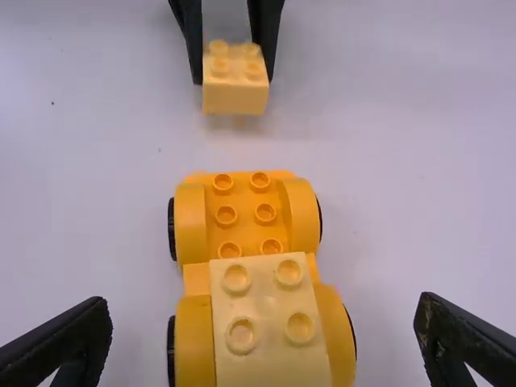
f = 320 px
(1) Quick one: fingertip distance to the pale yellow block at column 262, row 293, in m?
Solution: Around 0.006 m
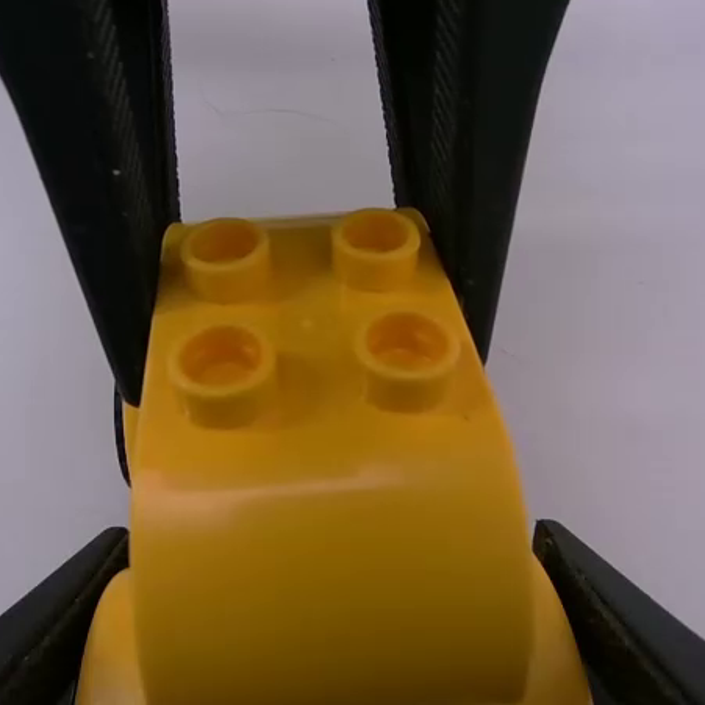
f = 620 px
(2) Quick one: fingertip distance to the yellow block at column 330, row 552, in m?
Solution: Around 0.040 m
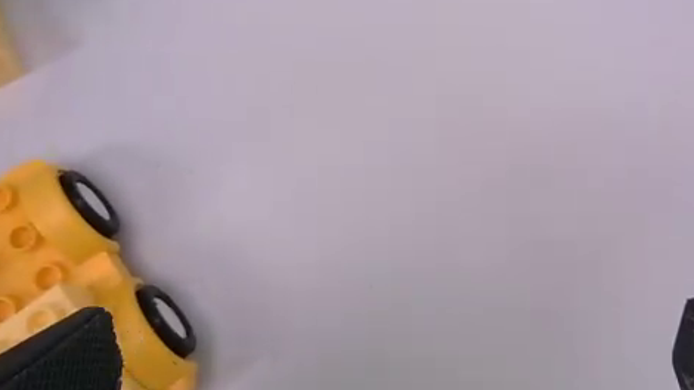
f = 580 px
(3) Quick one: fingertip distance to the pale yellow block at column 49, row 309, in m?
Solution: Around 0.115 m
